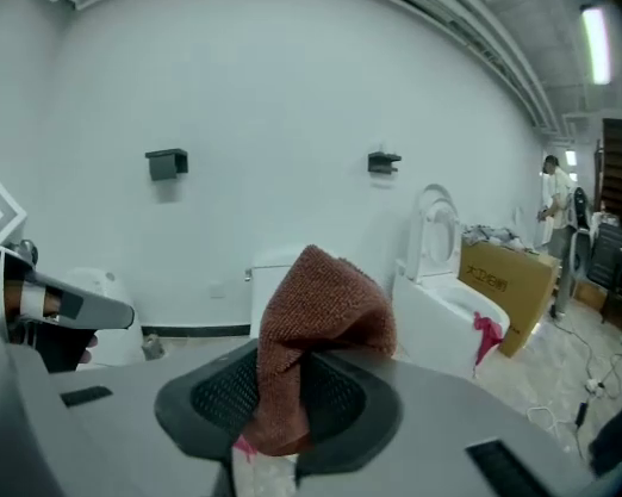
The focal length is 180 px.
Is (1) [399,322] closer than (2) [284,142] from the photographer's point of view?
No

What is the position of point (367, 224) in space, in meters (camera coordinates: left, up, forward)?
(-0.354, 0.147, 1.115)

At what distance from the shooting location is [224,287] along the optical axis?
37.64 inches

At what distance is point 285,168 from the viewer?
0.886m

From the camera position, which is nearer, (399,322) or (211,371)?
(211,371)

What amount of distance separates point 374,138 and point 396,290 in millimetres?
952

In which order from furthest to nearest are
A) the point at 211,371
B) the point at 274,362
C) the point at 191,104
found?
the point at 191,104, the point at 274,362, the point at 211,371

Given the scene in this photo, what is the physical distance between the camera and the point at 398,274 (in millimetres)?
1105

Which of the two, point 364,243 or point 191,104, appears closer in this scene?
point 191,104

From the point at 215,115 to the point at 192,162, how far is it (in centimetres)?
27.3

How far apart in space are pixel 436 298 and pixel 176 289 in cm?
143.8

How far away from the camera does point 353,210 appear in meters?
1.061

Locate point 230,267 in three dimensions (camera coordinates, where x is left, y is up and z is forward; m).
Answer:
(0.445, -0.108, 0.936)

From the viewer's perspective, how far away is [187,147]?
706mm

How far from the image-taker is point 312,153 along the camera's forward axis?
905 mm

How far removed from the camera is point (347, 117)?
906mm

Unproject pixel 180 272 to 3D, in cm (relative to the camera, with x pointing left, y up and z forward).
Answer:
(73.0, -13.8, 85.5)

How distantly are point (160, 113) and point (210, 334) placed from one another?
52.89 inches

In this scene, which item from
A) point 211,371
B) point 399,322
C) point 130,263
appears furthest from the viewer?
point 399,322

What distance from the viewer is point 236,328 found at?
104.5cm

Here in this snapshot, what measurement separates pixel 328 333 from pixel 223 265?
973 mm

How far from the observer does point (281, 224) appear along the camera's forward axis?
3.144 feet

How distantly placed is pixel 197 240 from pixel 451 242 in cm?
152.6
